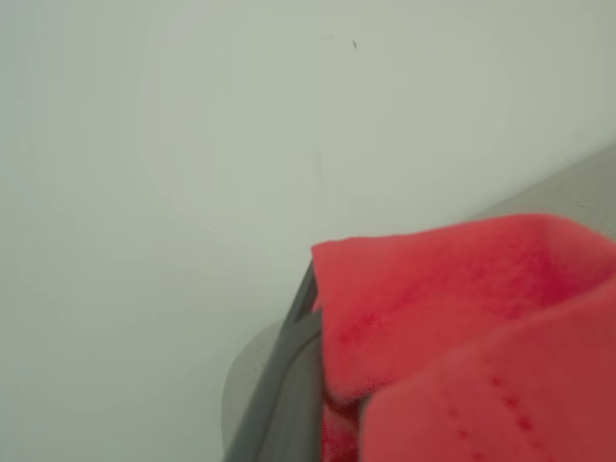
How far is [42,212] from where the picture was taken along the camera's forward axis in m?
0.42

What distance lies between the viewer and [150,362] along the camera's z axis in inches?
21.06

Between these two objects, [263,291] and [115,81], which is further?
[263,291]

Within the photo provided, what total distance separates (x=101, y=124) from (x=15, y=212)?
0.12 m

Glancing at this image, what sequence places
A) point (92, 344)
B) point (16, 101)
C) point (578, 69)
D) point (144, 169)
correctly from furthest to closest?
point (578, 69)
point (92, 344)
point (144, 169)
point (16, 101)

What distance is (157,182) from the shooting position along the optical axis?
0.45 meters

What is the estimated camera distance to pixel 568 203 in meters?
0.38

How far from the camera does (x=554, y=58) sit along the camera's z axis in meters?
0.55

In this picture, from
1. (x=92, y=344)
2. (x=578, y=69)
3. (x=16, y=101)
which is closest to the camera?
(x=16, y=101)

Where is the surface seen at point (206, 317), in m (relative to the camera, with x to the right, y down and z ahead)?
(-0.127, 0.109, 0.535)

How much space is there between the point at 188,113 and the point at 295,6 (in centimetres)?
14.8

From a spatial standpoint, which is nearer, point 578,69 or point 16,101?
point 16,101

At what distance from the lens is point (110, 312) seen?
48.8 cm

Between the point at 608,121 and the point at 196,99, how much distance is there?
23.25 inches

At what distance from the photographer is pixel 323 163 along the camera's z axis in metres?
0.50

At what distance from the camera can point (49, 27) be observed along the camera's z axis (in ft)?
1.18

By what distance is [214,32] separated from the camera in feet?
1.32

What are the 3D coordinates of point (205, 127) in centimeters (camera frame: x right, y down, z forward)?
(-10.4, -10.5, 43.7)

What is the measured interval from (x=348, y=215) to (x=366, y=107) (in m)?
0.13

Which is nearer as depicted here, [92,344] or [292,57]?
[292,57]

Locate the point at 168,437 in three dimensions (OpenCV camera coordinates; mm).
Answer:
(-199, 295, 600)

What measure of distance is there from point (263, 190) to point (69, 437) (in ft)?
1.34

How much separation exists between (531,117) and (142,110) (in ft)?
1.62
